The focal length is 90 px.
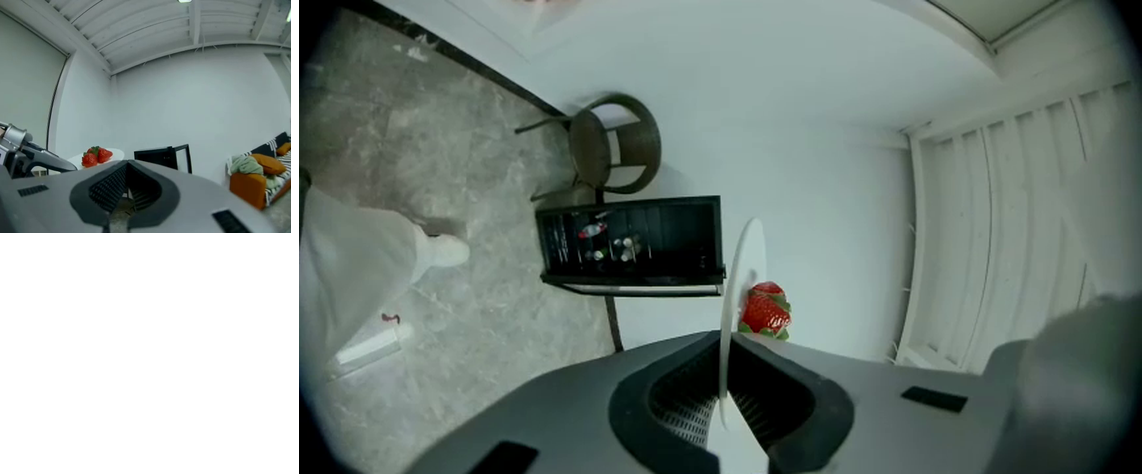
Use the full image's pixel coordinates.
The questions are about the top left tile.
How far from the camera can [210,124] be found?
1.36m

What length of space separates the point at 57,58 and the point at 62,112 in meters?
0.98

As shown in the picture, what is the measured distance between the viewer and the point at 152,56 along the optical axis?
5.807 ft

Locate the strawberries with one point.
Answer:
(94, 157)

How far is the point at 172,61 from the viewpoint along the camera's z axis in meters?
1.82

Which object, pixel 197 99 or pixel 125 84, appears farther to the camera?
pixel 125 84

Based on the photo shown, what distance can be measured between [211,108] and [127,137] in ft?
5.14

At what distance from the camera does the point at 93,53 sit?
1323 mm

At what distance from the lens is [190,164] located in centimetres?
103.9

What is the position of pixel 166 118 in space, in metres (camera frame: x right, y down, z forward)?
(0.357, 0.031, 1.571)

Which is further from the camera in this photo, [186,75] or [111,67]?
[111,67]

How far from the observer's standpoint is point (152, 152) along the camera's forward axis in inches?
35.73

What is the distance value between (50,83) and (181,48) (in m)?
2.46

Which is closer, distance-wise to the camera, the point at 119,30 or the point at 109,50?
the point at 119,30

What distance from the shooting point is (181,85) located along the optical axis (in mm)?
1642

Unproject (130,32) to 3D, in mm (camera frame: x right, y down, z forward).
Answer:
(-225, -1598, 1328)

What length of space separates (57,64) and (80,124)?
3.456ft

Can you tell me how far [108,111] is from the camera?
1.68 meters
